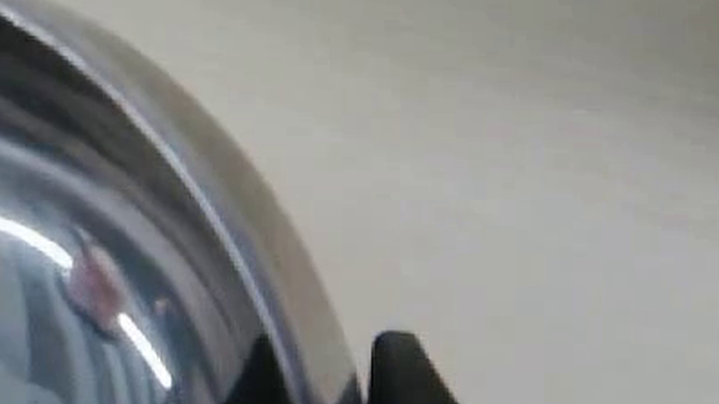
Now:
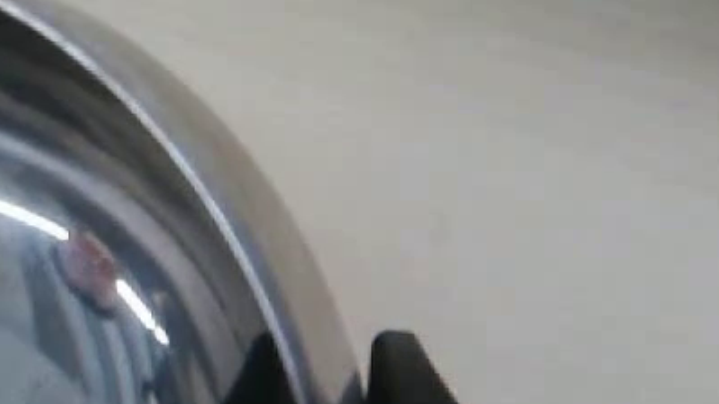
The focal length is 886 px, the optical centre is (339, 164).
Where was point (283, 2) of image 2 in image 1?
[298, 53]
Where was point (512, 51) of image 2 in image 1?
[496, 102]
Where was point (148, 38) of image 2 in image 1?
[178, 80]
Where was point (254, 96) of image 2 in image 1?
[270, 134]
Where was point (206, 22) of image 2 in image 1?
[229, 68]
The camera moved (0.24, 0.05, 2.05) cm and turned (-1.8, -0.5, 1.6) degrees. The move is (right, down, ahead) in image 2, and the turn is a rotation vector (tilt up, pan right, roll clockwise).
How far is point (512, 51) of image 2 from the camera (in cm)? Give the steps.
In image 1: (496, 102)
Lens distortion: small
Corrected for the turn = (496, 102) rotated by (1.8, 0.5, -1.6) degrees = (502, 69)
Shift in y = 69 - 51 = 18 px
Pixels from centre = 69 - 164 = -95 px
Depth = (focal length * move down - pixels from centre * move ahead) / shift = (886 * 0.05 - (-95) * 2.05) / 18 = (44.3 - (-194.75)) / 18 = 239.05 / 18 = 13.3 cm
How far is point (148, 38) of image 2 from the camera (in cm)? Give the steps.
In image 1: (178, 80)
Lens distortion: small
Corrected for the turn = (178, 80) rotated by (1.8, 0.5, -1.6) degrees = (183, 56)
Shift in x = 183 - 148 = 35 px
Pixels from centre = 183 - 339 = -156 px
Depth = (focal length * move right - pixels from centre * move ahead) / shift = (886 * 0.24 - (-156) * 2.05) / 35 = (212.64 - (-319.8)) / 35 = 532.44 / 35 = 15.2 cm
